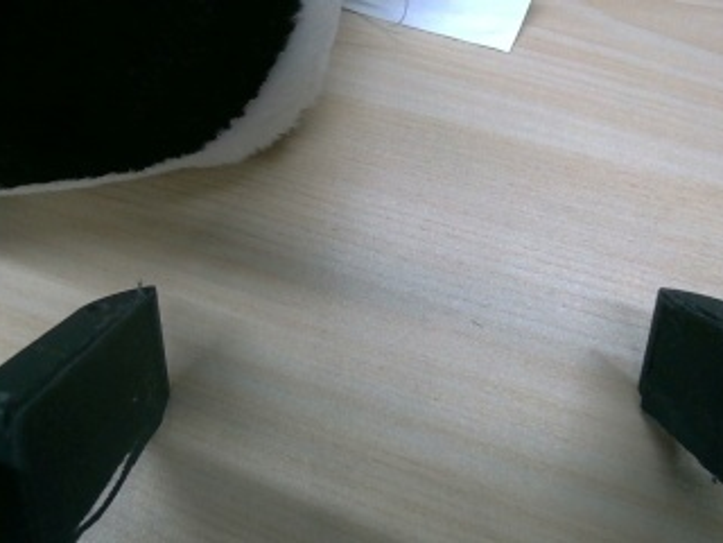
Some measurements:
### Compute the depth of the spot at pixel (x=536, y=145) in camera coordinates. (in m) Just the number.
0.128

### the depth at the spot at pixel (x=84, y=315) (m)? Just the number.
0.070

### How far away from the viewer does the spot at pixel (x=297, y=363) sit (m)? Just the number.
0.101

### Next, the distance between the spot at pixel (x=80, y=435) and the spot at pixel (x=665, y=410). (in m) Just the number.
0.089

